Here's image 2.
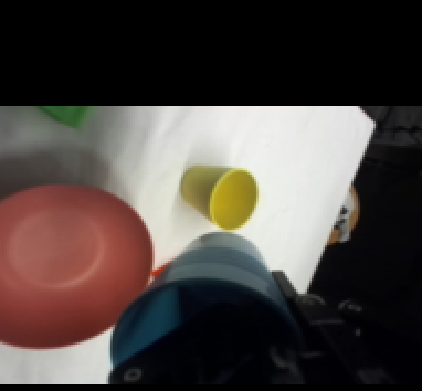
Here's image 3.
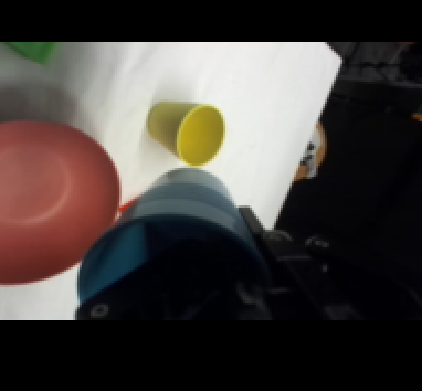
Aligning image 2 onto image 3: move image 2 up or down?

Up

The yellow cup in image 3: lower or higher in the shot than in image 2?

Higher

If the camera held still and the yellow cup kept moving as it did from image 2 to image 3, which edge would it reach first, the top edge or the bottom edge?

The top edge

